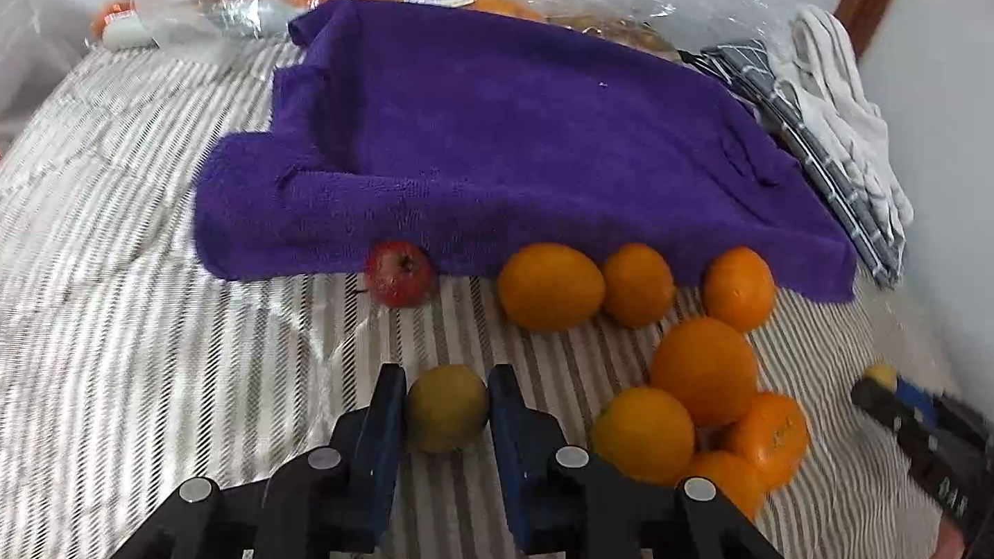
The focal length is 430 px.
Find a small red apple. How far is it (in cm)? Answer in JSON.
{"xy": [398, 272], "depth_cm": 14.1}
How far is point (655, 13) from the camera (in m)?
0.333
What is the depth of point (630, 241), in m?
0.159
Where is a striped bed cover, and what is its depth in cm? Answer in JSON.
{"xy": [105, 376], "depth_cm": 11.2}
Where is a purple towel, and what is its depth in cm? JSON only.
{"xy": [521, 134], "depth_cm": 23.2}
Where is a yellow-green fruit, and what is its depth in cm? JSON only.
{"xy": [445, 411], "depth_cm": 11.0}
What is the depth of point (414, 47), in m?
0.265
